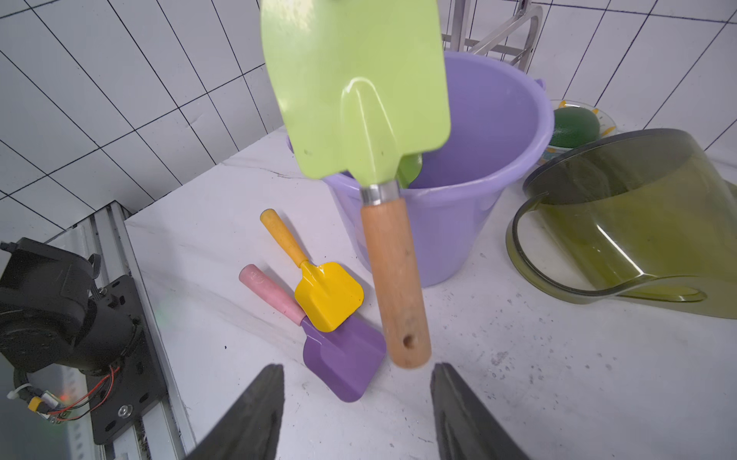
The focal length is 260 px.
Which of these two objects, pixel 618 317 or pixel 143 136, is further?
pixel 143 136

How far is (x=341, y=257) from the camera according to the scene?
1.190ft

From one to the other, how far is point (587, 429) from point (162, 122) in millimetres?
724

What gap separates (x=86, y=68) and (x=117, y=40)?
2.39 inches

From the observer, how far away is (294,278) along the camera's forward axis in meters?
0.35

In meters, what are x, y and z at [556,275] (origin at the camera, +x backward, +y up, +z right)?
(-0.305, -0.050, 0.236)

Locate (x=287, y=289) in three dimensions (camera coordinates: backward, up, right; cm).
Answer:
(-34.5, -7.3, -9.4)

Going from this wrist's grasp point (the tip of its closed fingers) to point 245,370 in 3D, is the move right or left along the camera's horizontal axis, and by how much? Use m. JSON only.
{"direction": "left", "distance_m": 0.128}

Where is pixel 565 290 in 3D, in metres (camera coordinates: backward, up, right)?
(-0.244, -0.053, 0.197)

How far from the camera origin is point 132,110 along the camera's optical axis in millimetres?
453

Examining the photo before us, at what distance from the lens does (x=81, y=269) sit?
0.26 metres

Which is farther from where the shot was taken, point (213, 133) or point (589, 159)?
point (213, 133)

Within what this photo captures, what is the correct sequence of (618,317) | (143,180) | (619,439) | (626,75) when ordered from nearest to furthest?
1. (619,439)
2. (618,317)
3. (626,75)
4. (143,180)

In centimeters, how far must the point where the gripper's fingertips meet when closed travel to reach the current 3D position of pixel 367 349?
19.4

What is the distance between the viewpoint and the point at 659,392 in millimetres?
232

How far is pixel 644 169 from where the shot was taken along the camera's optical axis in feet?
0.83

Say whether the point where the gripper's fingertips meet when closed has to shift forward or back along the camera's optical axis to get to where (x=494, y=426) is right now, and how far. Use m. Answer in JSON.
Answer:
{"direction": "back", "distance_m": 0.030}

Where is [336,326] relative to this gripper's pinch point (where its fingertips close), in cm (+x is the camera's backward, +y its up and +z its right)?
(-19.5, -5.0, -2.4)

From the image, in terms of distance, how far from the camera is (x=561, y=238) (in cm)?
28.6

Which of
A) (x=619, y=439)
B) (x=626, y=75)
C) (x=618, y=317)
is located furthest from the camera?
(x=626, y=75)

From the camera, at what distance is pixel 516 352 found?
10.44 inches

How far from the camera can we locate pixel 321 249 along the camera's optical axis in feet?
1.23

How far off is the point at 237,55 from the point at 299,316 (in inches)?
20.10

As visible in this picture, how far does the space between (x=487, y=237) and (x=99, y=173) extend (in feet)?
2.17

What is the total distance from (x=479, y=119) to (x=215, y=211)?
42.6 cm

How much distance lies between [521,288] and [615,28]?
0.44 meters

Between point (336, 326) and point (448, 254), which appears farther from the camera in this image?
point (336, 326)
